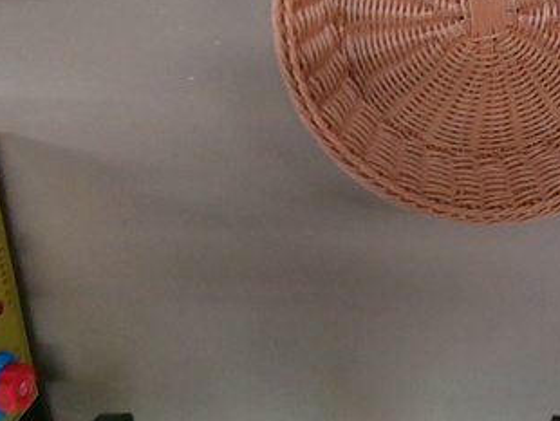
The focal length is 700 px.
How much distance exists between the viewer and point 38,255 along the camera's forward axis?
2.165ft

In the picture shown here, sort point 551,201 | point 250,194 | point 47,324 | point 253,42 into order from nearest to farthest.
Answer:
point 551,201 → point 253,42 → point 250,194 → point 47,324

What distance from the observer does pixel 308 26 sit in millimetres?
485

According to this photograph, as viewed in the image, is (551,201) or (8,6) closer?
(551,201)

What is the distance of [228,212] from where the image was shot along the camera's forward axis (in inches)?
23.82

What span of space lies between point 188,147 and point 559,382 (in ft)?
1.264

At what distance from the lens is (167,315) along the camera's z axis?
2.164 feet

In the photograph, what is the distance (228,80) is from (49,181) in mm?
183

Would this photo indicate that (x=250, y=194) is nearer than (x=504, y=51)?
No

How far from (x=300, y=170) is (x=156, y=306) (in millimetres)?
192

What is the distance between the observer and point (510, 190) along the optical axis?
0.505 metres

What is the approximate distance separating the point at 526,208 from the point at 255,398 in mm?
328

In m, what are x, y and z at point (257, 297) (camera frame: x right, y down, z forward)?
(-0.018, 0.076, 0.633)

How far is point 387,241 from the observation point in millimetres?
585

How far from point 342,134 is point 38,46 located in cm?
25.2

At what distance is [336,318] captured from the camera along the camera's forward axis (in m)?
0.626

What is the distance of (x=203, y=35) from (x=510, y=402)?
41.8 cm

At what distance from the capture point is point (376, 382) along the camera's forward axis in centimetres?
64.5

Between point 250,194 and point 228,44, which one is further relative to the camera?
point 250,194

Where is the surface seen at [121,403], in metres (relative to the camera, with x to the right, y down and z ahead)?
(-0.149, 0.186, 0.713)

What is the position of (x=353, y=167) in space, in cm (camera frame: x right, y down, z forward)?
(5.4, -3.1, 50.5)

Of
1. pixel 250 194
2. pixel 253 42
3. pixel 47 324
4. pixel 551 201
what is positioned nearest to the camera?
pixel 551 201

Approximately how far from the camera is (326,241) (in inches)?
23.52
